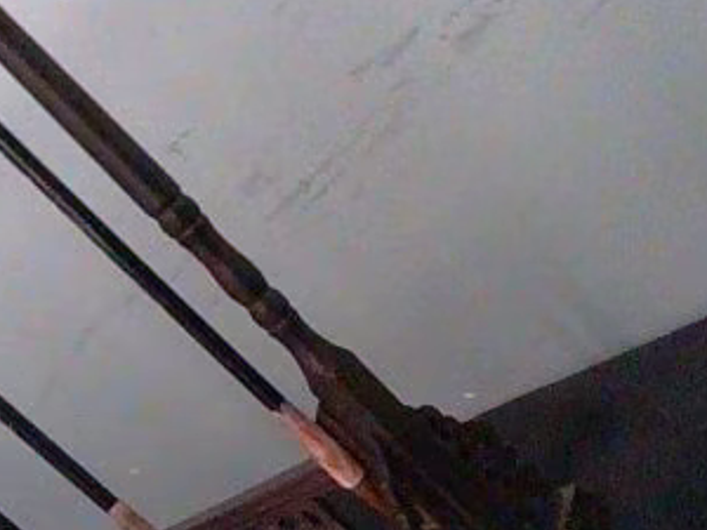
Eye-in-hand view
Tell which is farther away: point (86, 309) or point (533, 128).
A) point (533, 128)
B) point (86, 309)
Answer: B) point (86, 309)
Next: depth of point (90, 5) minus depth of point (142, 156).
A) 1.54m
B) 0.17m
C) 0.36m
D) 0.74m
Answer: B) 0.17m
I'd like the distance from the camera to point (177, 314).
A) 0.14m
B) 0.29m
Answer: B) 0.29m
